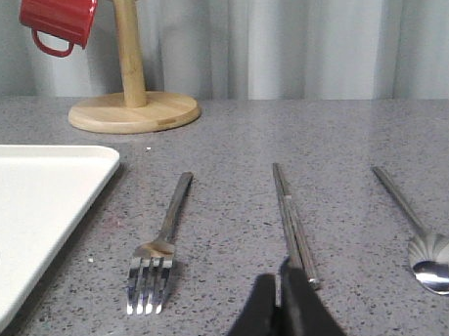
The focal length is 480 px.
* **gripper tip distance to the spoon (inches):** 8.0
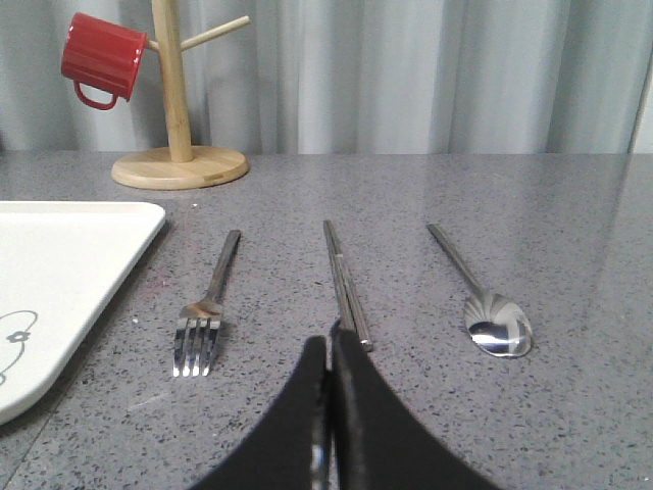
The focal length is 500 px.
* **gripper tip distance to the spoon (inches):** 8.1
